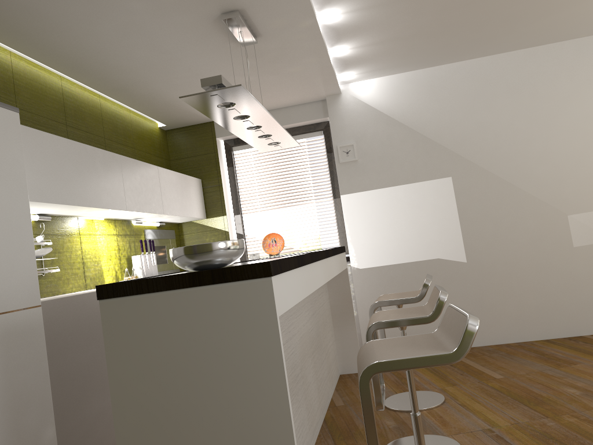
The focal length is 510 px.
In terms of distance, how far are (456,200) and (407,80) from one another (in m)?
1.28

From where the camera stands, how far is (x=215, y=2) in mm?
3024

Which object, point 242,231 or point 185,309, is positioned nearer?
point 185,309

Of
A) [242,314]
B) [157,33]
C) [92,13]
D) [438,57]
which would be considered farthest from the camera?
[438,57]

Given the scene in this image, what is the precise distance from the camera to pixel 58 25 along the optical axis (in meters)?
3.03

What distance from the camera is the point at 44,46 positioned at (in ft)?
10.7

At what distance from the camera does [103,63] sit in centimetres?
366

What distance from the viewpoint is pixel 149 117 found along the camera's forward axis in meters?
5.23

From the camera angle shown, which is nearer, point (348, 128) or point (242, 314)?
point (242, 314)

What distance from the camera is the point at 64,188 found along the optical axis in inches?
124

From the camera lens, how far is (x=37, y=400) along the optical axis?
2466 millimetres

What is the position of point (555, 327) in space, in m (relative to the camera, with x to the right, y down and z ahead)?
(2.41, 0.98, 4.80)

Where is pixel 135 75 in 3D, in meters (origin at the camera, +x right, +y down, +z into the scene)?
(-1.24, -1.13, 3.96)

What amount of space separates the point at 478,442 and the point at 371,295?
2402 mm

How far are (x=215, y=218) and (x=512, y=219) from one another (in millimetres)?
2995

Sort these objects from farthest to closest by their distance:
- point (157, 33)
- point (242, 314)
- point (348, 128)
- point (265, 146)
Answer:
point (348, 128) → point (265, 146) → point (157, 33) → point (242, 314)

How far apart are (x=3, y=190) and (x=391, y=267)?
357 centimetres

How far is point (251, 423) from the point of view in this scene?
69.2 inches

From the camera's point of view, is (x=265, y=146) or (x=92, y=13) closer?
(x=92, y=13)

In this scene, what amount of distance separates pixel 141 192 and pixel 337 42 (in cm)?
198

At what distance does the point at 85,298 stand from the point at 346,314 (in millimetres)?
2371

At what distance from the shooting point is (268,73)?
433cm

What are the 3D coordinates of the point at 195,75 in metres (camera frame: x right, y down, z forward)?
(-0.81, -1.19, 4.13)
